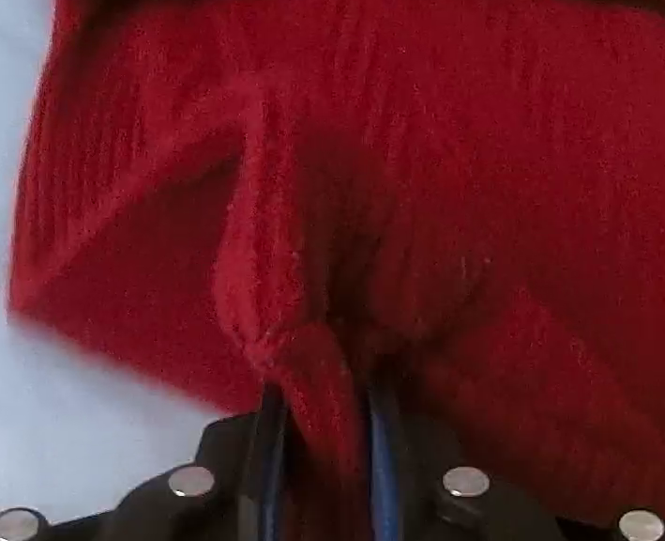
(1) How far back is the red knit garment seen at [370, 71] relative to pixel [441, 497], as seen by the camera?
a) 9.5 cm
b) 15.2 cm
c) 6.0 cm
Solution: b
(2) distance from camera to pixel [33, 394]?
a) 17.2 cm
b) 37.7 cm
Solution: a
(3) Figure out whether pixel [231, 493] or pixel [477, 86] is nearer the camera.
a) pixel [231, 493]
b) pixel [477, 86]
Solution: a
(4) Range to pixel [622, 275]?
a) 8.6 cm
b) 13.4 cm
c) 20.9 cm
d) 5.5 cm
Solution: c
